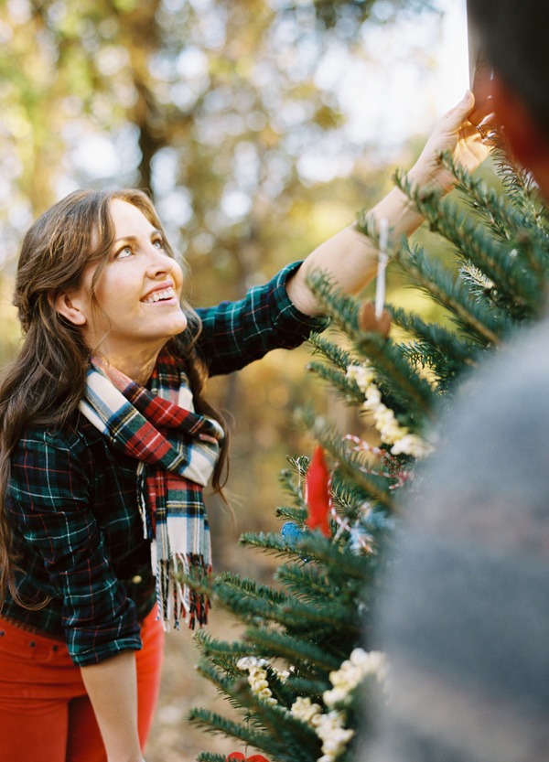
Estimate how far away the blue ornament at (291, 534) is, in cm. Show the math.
Edge pixels: (283, 524), (298, 539)
Real size ≈ 3.0 cm
Size in the image = √((298 - 283)² + (539 - 524)²) = 21 px
Focal length ≈ 620 px
Distance from the camera = focal length × real size / size in the image = 620 × 3.0 / 21 = 88.6 cm
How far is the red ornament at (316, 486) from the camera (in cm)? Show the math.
Edge pixels: (320, 446), (323, 535)
Real size ≈ 9.0 cm
Size in the image = √((323 - 320)² + (535 - 446)²) = 89 px
Distance from the camera = focal length × real size / size in the image = 620 × 9.0 / 89 = 62.7 cm
